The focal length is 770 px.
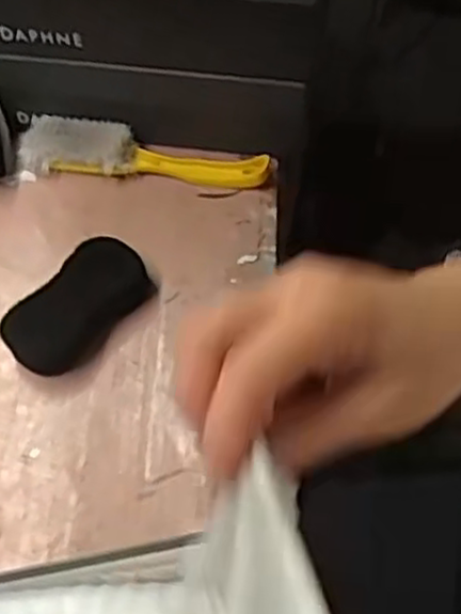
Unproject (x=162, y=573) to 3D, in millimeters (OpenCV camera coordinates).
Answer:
(-41, 163, 484)

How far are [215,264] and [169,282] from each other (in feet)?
0.146

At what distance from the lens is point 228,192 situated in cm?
71.2

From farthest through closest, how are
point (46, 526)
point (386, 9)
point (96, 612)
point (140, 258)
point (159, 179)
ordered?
point (386, 9)
point (159, 179)
point (140, 258)
point (46, 526)
point (96, 612)

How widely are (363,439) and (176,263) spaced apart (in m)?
0.414

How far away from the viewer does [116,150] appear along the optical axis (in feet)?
2.338

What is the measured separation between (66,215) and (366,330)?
49.7cm

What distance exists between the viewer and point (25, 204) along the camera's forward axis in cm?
72.2

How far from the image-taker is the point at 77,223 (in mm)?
709

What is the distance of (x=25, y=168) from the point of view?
0.729 m

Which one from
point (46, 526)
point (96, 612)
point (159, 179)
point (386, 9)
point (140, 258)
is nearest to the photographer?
point (96, 612)

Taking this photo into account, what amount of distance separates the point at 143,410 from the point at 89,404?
4.2 centimetres

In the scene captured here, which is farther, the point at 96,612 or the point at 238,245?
the point at 238,245

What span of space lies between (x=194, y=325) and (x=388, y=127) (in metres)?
0.946

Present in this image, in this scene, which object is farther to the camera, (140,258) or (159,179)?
(159,179)

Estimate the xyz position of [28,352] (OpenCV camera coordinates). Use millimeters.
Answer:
(-158, 35, 613)

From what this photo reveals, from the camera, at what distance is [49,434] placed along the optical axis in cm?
59.1

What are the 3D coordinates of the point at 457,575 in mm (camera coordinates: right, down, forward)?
(150, 176, 514)

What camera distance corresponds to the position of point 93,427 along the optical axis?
0.593m

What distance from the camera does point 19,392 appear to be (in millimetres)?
612

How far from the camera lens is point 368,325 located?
10.72 inches

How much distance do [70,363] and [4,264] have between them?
0.415 feet

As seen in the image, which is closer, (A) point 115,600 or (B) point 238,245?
(A) point 115,600
